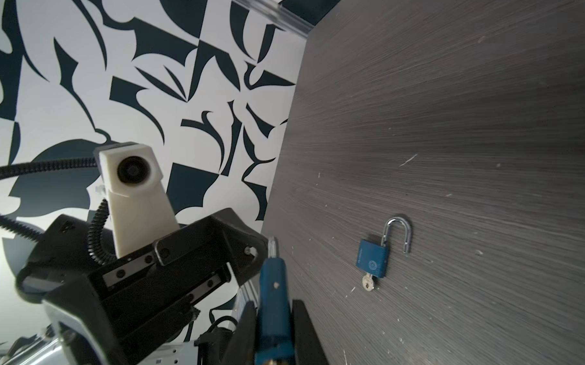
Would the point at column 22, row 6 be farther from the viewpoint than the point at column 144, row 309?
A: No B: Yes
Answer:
B: Yes
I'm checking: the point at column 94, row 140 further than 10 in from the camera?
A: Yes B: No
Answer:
A: Yes
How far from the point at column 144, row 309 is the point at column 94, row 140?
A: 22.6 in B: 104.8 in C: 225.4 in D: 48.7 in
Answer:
A: 22.6 in
